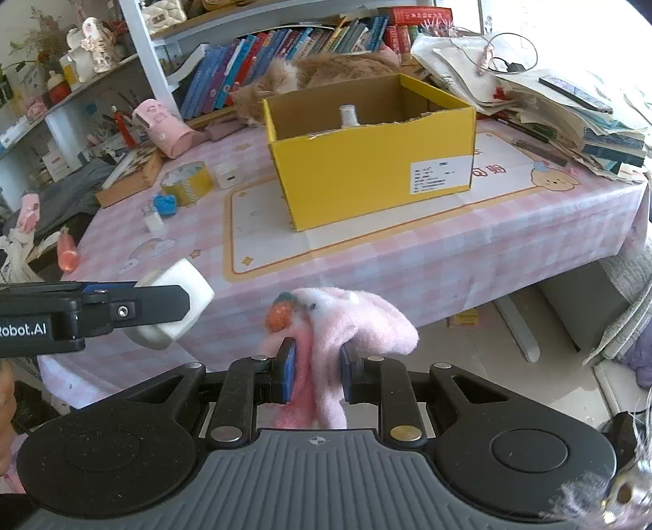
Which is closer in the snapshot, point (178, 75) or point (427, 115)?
point (427, 115)

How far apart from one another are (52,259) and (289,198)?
0.629m

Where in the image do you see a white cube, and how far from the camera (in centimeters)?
[229,174], 46.1 centimeters

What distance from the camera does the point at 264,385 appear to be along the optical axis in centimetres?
8.7

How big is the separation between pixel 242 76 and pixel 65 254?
2.062ft

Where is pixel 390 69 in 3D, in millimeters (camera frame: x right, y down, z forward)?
(133, -394, 520)

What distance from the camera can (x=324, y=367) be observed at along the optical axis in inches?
4.67

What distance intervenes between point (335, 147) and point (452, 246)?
0.167 metres

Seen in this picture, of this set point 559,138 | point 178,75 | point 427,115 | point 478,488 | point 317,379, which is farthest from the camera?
point 178,75

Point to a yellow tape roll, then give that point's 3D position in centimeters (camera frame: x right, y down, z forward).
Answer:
(187, 183), at (-22.0, -13.1, 44.2)

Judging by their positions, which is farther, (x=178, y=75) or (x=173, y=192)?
(x=178, y=75)

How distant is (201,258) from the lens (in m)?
0.360

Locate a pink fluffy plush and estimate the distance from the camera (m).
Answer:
(345,322), 0.129 m

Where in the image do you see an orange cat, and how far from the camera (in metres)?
(321, 73), 0.560 metres

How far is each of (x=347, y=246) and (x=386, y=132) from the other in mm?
128

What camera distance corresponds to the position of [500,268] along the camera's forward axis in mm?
379

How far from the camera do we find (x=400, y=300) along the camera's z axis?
1.213 feet

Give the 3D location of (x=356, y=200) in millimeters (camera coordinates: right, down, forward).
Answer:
(35, -73, 344)

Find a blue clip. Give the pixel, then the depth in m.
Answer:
[165, 204], 0.436 m

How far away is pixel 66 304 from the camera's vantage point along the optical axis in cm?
7.1

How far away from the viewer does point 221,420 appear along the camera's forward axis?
0.059 meters

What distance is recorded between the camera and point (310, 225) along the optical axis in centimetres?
35.7

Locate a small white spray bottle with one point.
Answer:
(348,116)
